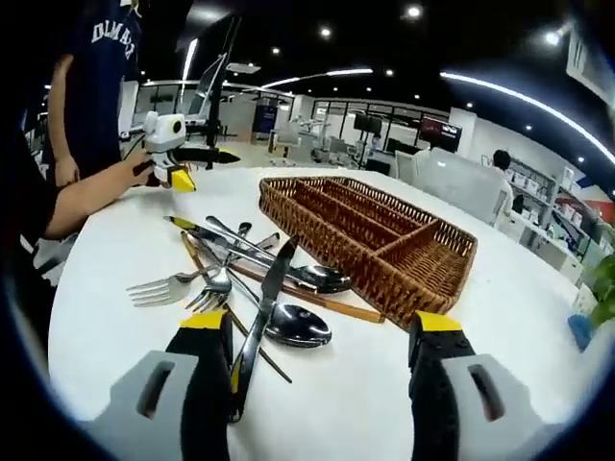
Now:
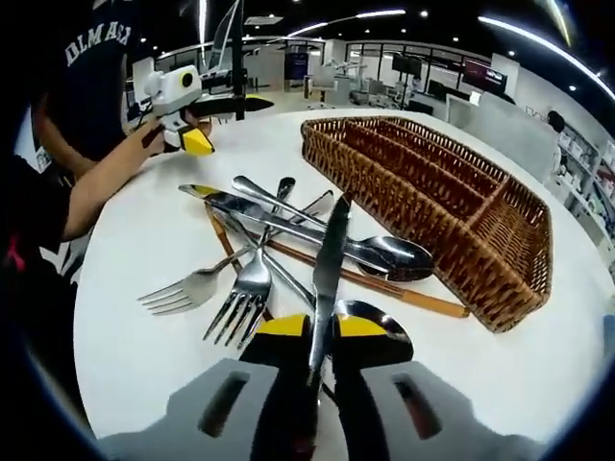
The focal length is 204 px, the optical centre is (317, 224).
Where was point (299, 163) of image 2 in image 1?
[256, 212]
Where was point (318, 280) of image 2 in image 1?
[263, 288]
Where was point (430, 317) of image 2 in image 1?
[351, 321]
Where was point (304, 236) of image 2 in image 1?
[257, 262]
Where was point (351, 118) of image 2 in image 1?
[301, 178]
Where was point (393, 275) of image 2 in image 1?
[319, 290]
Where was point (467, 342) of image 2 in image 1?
[387, 340]
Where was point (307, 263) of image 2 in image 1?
[257, 280]
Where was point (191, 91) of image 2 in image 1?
[179, 137]
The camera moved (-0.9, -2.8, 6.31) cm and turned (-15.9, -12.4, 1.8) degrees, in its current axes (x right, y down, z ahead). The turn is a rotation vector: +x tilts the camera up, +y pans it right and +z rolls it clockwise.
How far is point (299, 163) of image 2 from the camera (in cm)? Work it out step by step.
Match in image 1: (256, 212)
Lens distortion: small
With the camera's turn undone = (256, 212) rotated by (15.9, 12.4, -1.8) degrees = (299, 156)
Shift in y = 156 - 163 = -7 px, too small to triangulate
Estimated depth ~ 27.8 cm
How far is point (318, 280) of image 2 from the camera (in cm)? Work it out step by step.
Match in image 1: (263, 288)
Lens distortion: small
With the camera's turn undone = (263, 288) rotated by (15.9, 12.4, -1.8) degrees = (311, 229)
Shift in y = 229 - 280 = -51 px
Pixels from centre = 229 - 224 = 5 px
Depth = (focal length * move down - pixels from centre * move ahead) / shift = (204 * (-2.8) - 5 * 6.31) / (-51) = (-571.2 - 31.55) / (-51) = -602.75 / (-51) = 11.8 cm
